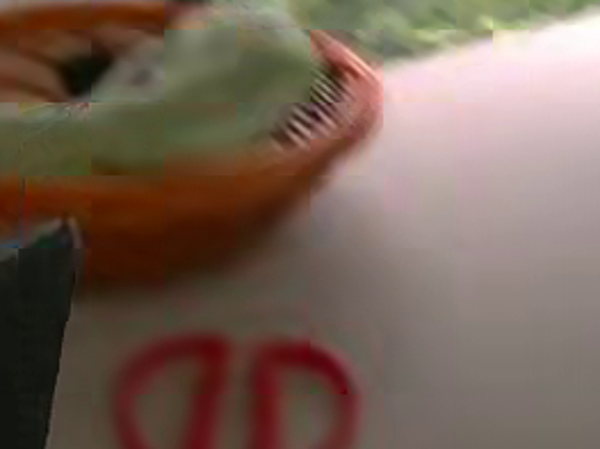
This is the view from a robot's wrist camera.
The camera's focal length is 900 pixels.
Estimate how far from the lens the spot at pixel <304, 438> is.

36.4 cm

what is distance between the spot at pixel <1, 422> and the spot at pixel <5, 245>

1.9 cm

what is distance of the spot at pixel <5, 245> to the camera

8.8 cm

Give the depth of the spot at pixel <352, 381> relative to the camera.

39.5 cm

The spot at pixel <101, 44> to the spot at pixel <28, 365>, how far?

50.3 cm

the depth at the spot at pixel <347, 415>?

37.7 cm

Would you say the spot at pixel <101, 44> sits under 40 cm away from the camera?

no

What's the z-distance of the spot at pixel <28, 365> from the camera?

8.4 cm

